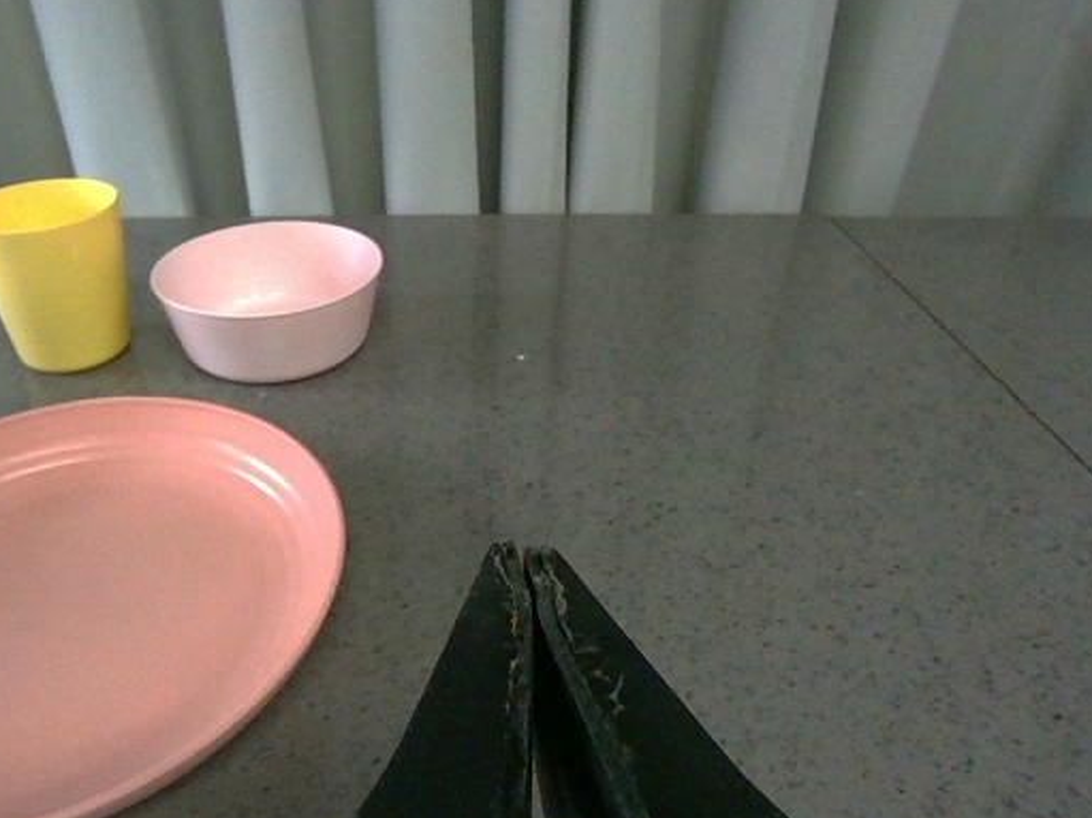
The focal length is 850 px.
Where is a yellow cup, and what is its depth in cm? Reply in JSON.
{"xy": [43, 240], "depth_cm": 39.8}
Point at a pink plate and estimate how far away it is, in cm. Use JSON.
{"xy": [28, 620], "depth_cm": 29.6}
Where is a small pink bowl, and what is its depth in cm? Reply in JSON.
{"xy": [300, 272], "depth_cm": 51.3}
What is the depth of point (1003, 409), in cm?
41.2
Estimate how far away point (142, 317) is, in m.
0.51
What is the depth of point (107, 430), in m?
0.37
